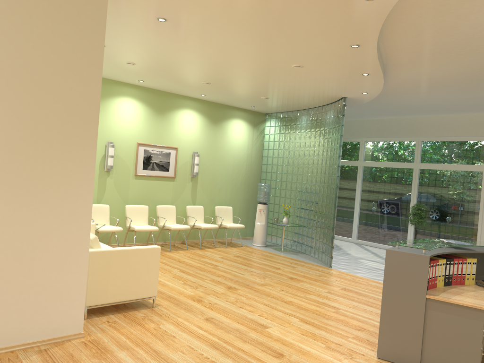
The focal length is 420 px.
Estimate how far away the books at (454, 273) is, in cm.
451.8
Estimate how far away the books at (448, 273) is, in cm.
448.7
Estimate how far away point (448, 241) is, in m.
4.654
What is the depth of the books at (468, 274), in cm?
458.3
